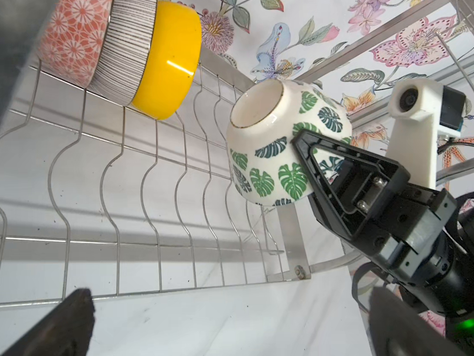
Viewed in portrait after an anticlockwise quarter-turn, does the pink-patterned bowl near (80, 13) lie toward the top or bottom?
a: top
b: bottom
b: bottom
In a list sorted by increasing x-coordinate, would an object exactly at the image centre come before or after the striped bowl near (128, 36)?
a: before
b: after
b: after
